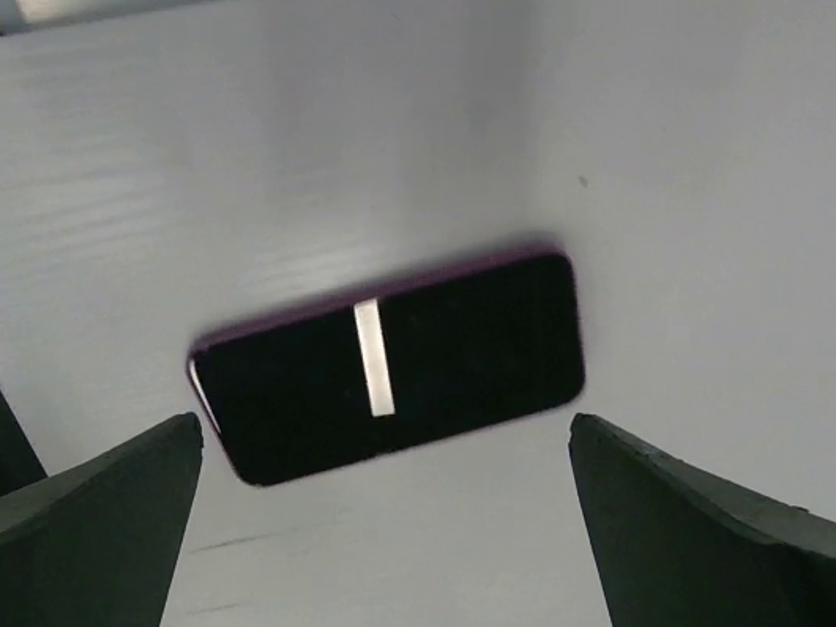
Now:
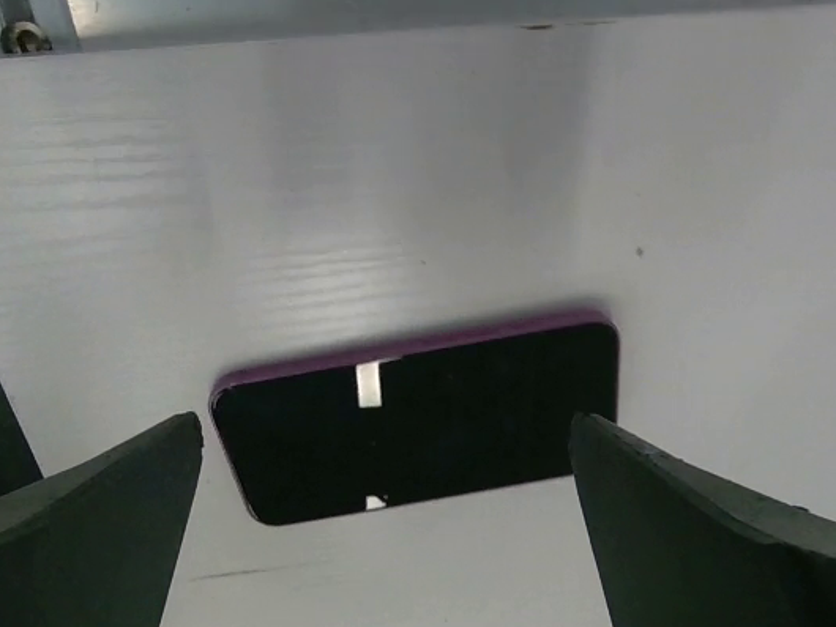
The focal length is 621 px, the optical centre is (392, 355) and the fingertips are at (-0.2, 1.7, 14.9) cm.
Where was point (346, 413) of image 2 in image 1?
[326, 365]
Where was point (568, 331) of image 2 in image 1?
[525, 264]
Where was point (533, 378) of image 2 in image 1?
[498, 314]
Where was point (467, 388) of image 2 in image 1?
[438, 329]
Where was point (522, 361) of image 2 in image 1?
[485, 298]
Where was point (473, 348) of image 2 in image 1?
[439, 289]
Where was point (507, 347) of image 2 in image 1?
[469, 285]
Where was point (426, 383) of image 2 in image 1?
[396, 328]
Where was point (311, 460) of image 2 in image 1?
[294, 415]
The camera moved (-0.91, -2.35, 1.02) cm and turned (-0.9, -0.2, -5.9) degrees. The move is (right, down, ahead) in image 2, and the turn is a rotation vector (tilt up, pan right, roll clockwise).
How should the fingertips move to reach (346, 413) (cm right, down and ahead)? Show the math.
Same point in image 1: (326, 365)
Lens distortion: small
With the camera's turn undone = (326, 365) rotated by (0.9, 0.2, 5.9) degrees = (328, 349)
Disparity in y = 349 - 413 = -64 px
Pixels from centre = 349 - 355 = -6 px
Depth = (focal length * move down - pixels from centre * move ahead) / disparity = (621 * (-2.35) - (-6) * 1.02) / (-64) = (-1459.35 - (-6.12)) / (-64) = -1453.23 / (-64) = 22.7 cm
Right of the camera = (x - centre x) * depth / focal length = (346 - 392) * 22.7 / 621 = -1.7 cm
Down from the camera = (y - centre y) * depth / focal length = (413 - 355) * 22.7 / 621 = 2.1 cm
Offset = (right, down, depth) - fingertips = (-1.7, 2.1, 22.7) - (-0.2, 1.7, 14.9) = (-1.5, 0.4, 7.8) cm
Between the fingers? no
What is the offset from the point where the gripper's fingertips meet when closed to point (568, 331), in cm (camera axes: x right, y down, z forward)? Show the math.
Same point in image 1: (525, 264)
Lens distortion: small
With the camera's turn undone = (525, 264) rotated by (0.9, 0.2, 5.9) degrees = (537, 268)
Disparity in y = 268 - 331 = -63 px
Pixels from centre = 268 - 355 = -87 px
Depth = (focal length * move down - pixels from centre * move ahead) / disparity = (621 * (-2.35) - (-87) * 1.02) / (-63) = (-1459.35 - (-88.74)) / (-63) = -1370.61 / (-63) = 21.8 cm
Right of the camera = (x - centre x) * depth / focal length = (568 - 392) * 21.8 / 621 = 6.2 cm
Down from the camera = (y - centre y) * depth / focal length = (331 - 355) * 21.8 / 621 = -0.8 cm
Offset = (right, down, depth) - fingertips = (6.2, -0.8, 21.8) - (-0.2, 1.7, 14.9) = (6.4, -2.5, 6.9) cm
Between the fingers? no
